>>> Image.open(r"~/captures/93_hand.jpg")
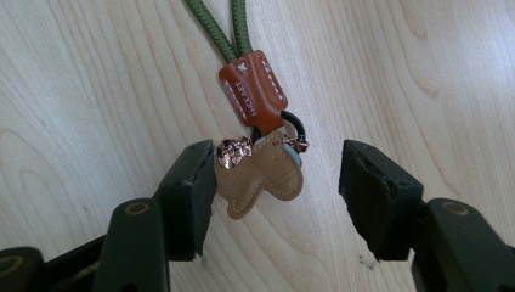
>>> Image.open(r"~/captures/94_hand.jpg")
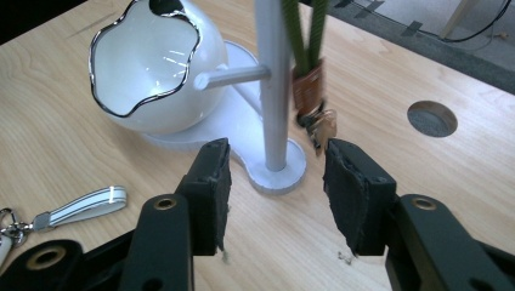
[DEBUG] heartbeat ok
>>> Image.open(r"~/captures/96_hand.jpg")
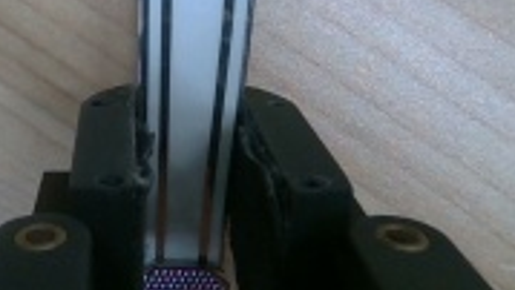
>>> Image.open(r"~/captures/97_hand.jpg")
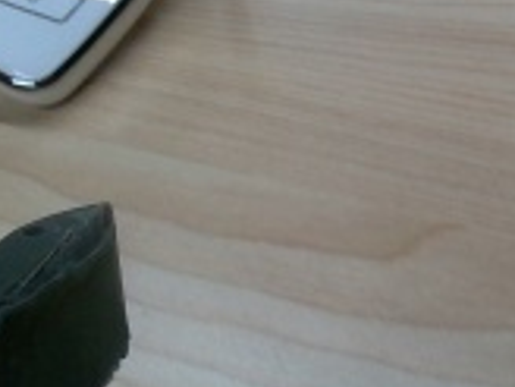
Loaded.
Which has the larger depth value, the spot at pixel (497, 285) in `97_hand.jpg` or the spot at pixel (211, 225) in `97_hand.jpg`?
The spot at pixel (211, 225) in `97_hand.jpg`

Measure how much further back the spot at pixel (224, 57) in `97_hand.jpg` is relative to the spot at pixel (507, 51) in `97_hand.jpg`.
About 2.8 cm

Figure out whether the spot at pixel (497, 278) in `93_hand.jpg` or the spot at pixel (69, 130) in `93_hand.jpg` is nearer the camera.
The spot at pixel (497, 278) in `93_hand.jpg`

